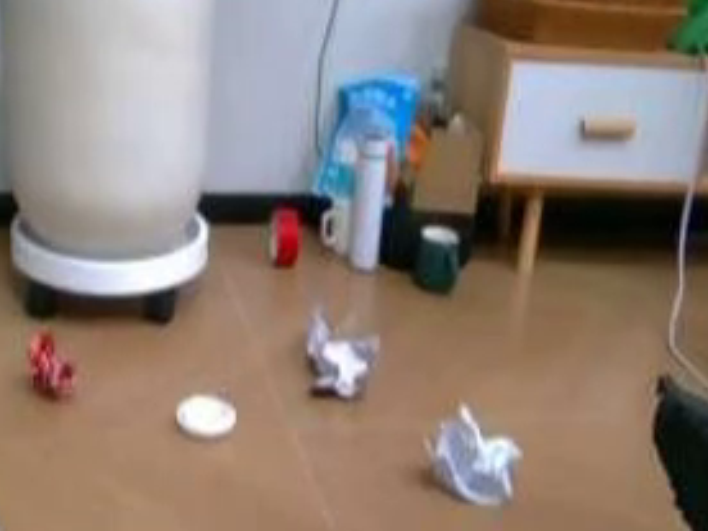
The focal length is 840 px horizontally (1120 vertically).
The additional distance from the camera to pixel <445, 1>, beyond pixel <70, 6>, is 0.78 meters.
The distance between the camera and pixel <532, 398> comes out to 1.51 meters.
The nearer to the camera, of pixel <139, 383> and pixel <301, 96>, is pixel <139, 383>.
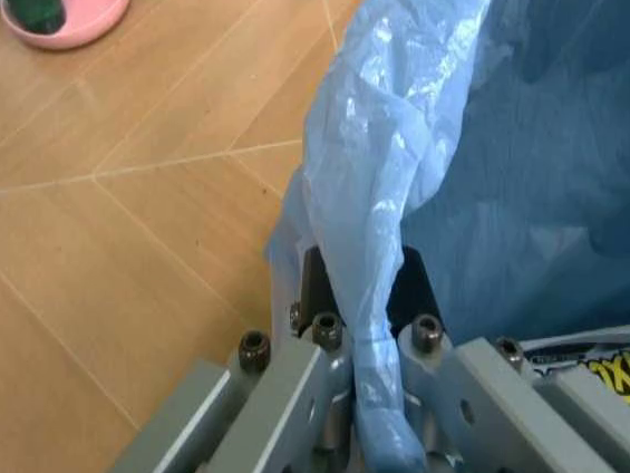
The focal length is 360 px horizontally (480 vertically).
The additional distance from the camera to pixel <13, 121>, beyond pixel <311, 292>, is 0.45 meters.
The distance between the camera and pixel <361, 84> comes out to 0.09 meters.
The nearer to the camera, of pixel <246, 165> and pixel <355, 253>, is pixel <355, 253>.
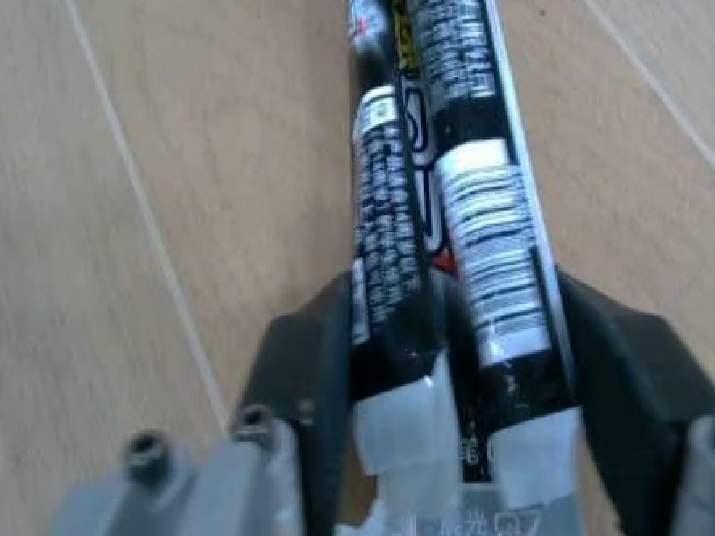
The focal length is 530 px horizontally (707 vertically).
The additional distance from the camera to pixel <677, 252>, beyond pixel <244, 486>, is 0.06 meters.
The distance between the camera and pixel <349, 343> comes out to 0.11 meters.
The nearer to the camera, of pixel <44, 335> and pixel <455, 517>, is pixel <455, 517>.
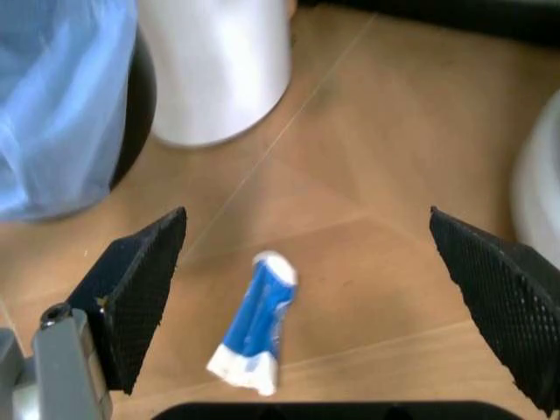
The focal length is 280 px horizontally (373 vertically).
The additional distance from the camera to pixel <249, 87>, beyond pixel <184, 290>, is 0.10 meters.
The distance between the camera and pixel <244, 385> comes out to 0.31 meters.
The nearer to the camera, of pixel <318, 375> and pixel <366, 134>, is pixel <318, 375>.
